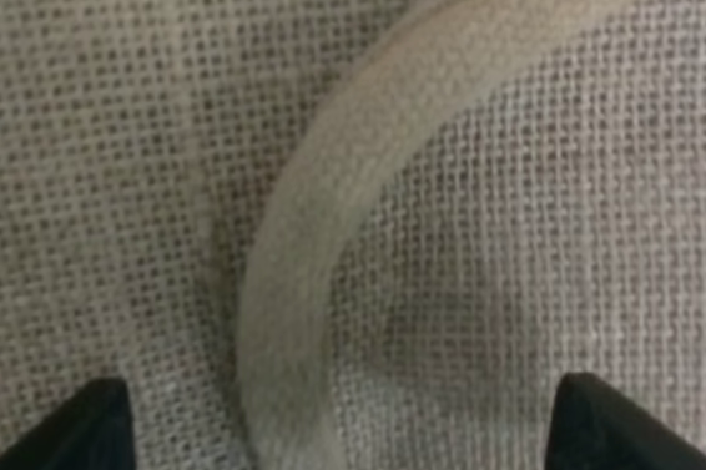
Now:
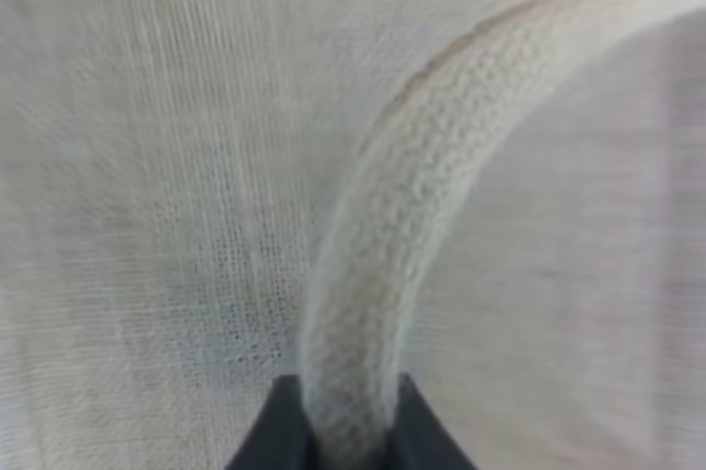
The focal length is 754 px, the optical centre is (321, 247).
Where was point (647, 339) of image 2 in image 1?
out of view
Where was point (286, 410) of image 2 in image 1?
on the gripper
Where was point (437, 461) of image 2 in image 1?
on the gripper
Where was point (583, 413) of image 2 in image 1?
out of view
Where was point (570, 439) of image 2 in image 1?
out of view
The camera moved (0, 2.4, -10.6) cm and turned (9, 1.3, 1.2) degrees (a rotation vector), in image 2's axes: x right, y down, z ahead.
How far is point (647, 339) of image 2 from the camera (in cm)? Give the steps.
Match in image 1: out of view, so can't triangulate
Depth ≈ 17.0 cm
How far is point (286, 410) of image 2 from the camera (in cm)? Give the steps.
Match in image 1: it moves with the camera, so can't triangulate
Depth ≈ 10.6 cm
